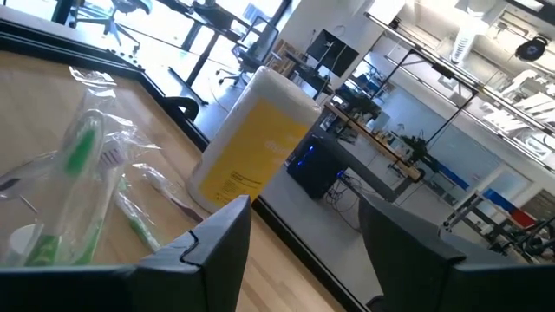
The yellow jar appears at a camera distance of thirty-eight centimetres.
